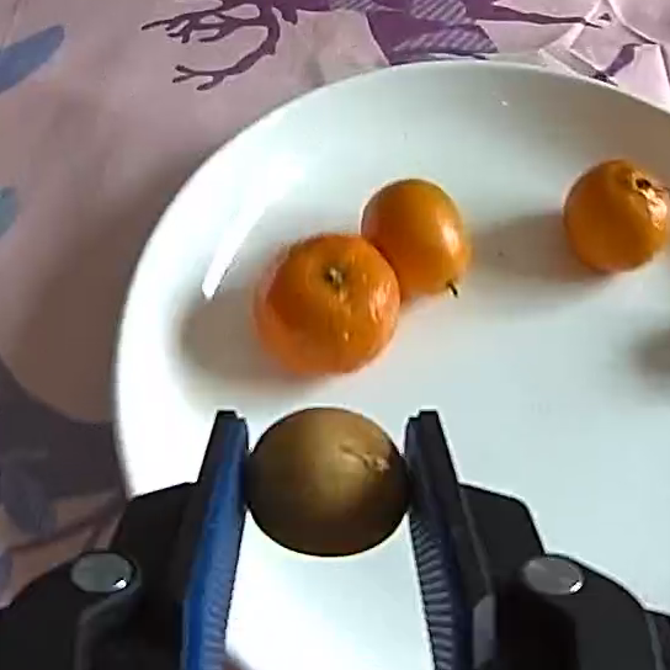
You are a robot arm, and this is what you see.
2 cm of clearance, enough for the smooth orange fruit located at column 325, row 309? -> No
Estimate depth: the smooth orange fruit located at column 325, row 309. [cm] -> 22.1
